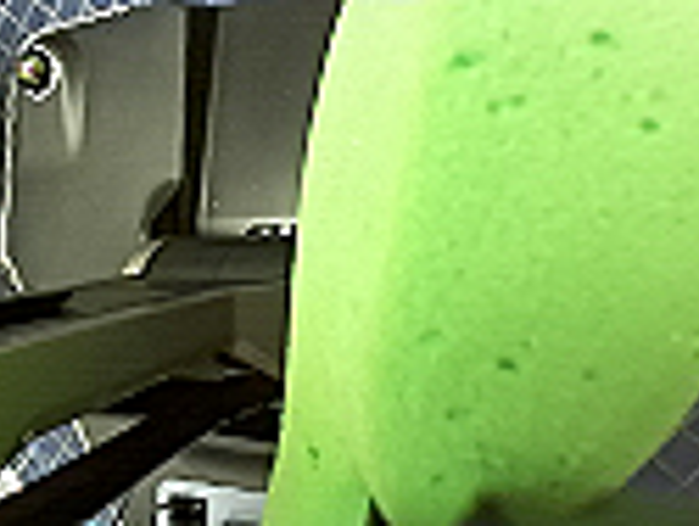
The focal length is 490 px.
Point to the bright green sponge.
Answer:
(539, 254)

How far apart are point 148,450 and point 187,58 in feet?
1.33

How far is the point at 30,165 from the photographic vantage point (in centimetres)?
52.6

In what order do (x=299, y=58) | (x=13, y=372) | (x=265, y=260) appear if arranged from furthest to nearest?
1. (x=299, y=58)
2. (x=265, y=260)
3. (x=13, y=372)

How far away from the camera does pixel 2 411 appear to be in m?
0.13

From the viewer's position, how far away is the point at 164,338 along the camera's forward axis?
189 millimetres

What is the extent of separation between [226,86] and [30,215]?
258mm

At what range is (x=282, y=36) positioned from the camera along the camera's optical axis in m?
0.49

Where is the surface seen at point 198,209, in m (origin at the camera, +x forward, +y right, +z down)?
(0.484, -0.150, -0.053)

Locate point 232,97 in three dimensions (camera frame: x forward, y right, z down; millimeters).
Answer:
(501, -121, -170)

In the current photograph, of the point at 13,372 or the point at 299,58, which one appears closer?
the point at 13,372

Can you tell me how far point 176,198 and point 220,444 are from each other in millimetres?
231

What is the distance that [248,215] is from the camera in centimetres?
47.3

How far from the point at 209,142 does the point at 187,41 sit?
9.8 cm

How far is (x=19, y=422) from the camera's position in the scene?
132mm

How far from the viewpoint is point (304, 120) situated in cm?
47.0

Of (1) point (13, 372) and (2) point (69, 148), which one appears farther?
(2) point (69, 148)

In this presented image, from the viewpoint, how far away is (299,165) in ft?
1.52
